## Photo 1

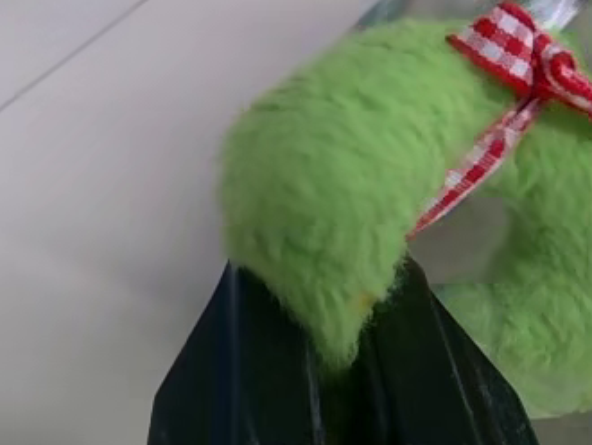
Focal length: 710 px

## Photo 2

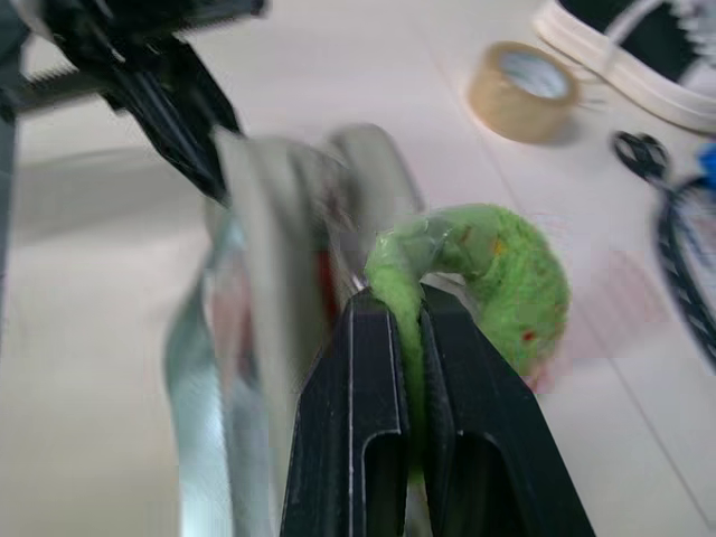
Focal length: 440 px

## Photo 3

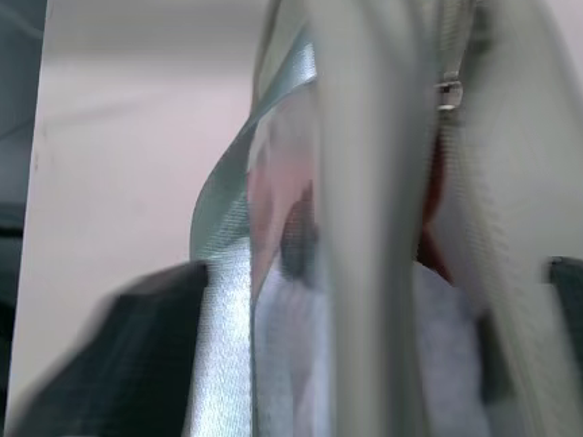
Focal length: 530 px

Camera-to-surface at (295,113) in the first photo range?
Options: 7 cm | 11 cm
7 cm

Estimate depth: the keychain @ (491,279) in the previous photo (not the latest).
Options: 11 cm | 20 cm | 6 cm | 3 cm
11 cm

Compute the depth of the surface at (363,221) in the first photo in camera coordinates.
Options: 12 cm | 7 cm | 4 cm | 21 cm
7 cm

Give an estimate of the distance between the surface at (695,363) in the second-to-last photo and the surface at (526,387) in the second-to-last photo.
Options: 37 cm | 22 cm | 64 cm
37 cm

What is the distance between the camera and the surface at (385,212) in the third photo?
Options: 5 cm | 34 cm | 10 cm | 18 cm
10 cm

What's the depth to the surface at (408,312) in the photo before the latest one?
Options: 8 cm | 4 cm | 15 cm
8 cm

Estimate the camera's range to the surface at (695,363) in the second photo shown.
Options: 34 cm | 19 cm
34 cm

